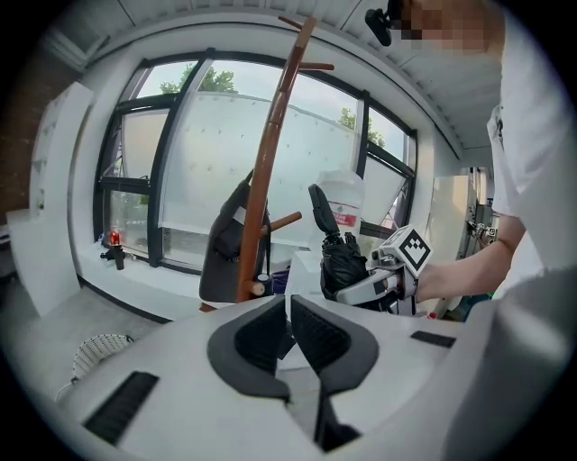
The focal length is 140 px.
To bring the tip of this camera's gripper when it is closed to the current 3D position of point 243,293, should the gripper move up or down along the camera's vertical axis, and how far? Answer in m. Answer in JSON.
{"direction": "down", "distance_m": 0.074}

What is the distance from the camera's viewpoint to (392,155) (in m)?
1.19

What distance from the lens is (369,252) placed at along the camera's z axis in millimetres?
1654

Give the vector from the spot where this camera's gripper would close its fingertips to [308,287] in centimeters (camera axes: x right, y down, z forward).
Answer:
(8.4, 22.0, 49.2)

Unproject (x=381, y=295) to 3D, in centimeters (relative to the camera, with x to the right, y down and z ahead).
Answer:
(14.5, 10.5, 17.7)

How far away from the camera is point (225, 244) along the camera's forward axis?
0.858ft

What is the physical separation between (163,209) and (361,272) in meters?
1.41

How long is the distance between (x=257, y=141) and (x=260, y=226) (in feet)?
3.44

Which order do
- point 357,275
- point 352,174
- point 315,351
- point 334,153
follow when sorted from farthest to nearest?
point 334,153 > point 352,174 > point 357,275 > point 315,351

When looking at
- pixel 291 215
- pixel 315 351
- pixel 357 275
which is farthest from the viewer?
pixel 291 215

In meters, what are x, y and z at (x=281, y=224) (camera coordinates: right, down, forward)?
(-0.014, -0.009, 0.261)

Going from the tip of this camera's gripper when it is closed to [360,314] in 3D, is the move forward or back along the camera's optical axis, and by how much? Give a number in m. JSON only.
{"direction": "back", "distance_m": 0.044}

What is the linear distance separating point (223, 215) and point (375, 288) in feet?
0.98

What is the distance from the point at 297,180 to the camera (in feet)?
3.64

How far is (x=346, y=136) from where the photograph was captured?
111.3cm

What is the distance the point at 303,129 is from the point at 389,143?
3.728 ft

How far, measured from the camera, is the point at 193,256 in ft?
3.60

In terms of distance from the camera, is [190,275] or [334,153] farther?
[334,153]

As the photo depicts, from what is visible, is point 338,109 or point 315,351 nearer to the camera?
point 315,351

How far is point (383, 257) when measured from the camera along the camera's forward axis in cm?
21.9

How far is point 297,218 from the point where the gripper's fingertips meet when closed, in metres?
0.18

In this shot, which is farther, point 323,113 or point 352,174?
point 323,113

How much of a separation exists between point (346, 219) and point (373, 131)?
1.38 metres

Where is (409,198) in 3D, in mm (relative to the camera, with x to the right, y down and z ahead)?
(1493, -382, 1338)

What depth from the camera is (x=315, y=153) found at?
109.6cm

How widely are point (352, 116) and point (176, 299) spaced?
2239mm

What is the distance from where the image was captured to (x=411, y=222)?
1.33 meters
